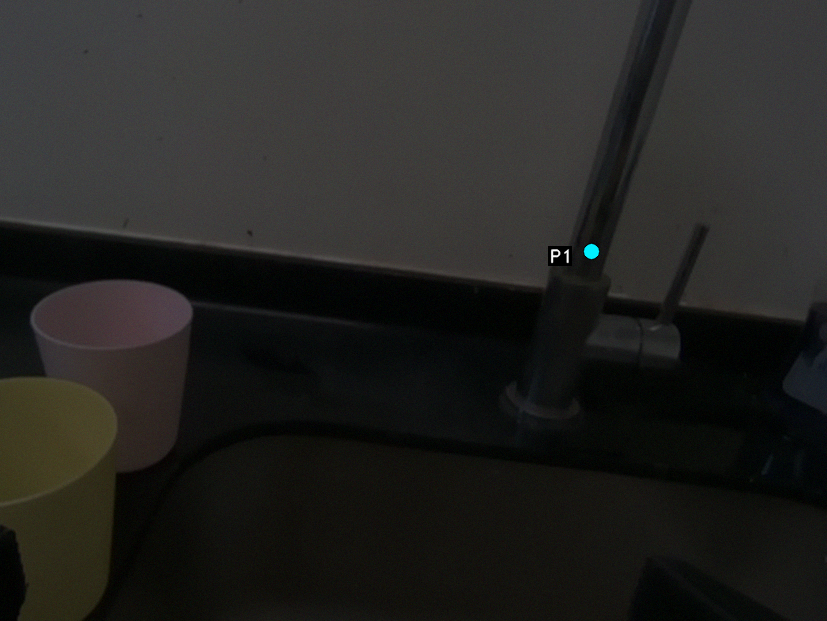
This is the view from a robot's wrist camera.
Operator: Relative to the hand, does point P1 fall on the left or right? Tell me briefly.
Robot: Pretty sure it's right.
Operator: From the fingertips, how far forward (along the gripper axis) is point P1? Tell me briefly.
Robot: Looks like 293 millimeters.
